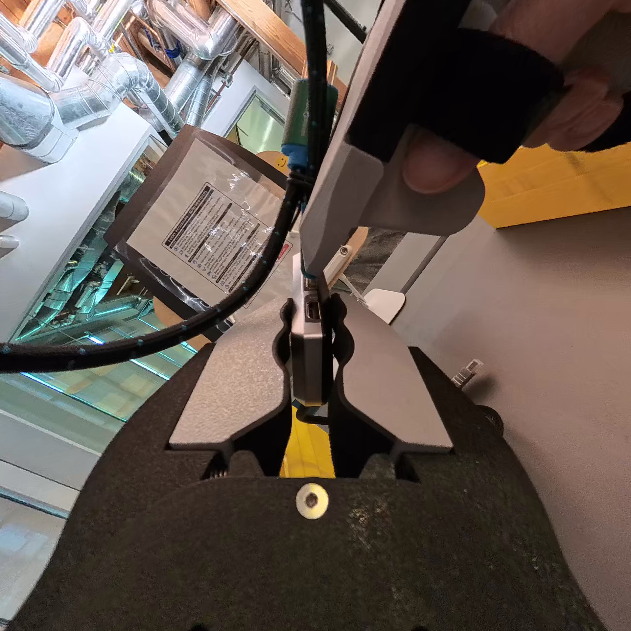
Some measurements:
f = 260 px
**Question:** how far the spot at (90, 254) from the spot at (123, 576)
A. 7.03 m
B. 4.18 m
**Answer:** B.

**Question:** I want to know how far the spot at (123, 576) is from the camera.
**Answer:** 0.04 m

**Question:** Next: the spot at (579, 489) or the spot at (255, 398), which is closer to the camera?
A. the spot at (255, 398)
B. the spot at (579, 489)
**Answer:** A.

